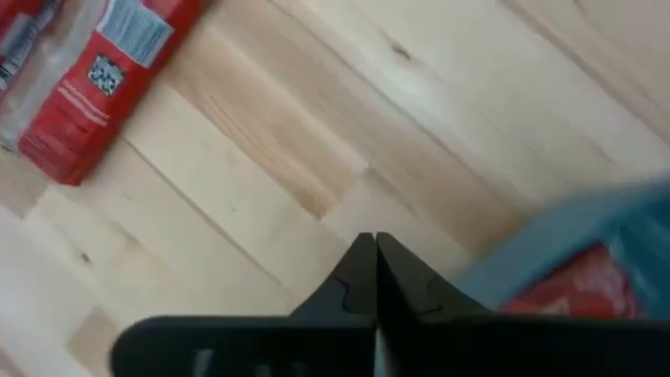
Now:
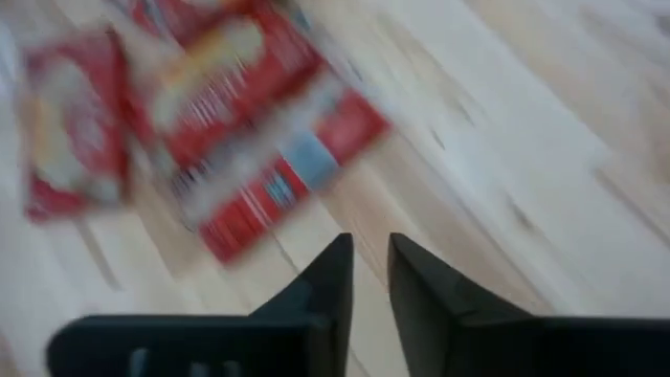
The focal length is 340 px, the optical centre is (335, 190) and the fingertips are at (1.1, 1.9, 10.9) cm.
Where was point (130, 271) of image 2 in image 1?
out of view
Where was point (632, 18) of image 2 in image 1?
out of view
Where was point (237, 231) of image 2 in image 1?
[68, 140]
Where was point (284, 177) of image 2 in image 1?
[110, 59]
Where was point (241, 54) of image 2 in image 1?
out of view
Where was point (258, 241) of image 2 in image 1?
[101, 145]
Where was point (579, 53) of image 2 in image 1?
out of view
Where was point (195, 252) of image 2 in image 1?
[29, 179]
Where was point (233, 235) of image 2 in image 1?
[66, 144]
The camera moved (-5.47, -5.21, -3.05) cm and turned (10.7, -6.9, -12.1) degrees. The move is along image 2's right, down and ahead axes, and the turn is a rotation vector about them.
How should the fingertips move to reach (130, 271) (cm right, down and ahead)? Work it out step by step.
Match in image 1: out of view, so can't triangulate
Estimated depth ≈ 27.8 cm
Right of the camera ≈ -17.0 cm
Down from the camera ≈ 6.7 cm
Offset = (right, down, depth) − fingertips = (-17.0, 6.7, 27.8) − (1.1, 1.9, 10.9) = (-18.1, 4.8, 16.9) cm
Between the fingers? no
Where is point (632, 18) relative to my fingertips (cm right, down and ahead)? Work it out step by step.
Match in image 1: out of view, so can't triangulate
Estimated depth ≈ 22.6 cm
Right of the camera ≈ 20.0 cm
Down from the camera ≈ -11.6 cm
Offset = (right, down, depth) − fingertips = (20.0, -11.6, 22.6) − (1.1, 1.9, 10.9) = (18.9, -13.5, 11.7) cm
Between the fingers? no
